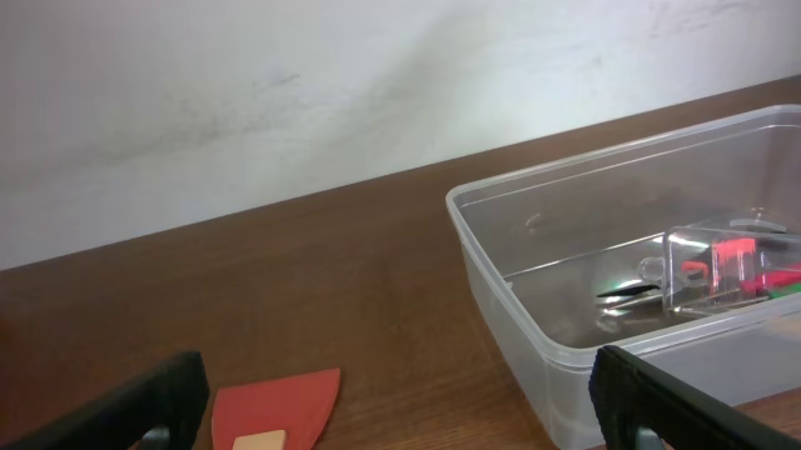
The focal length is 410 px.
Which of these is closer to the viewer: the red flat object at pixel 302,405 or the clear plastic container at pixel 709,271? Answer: The red flat object
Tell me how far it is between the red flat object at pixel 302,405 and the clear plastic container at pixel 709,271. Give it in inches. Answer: 13.4 inches
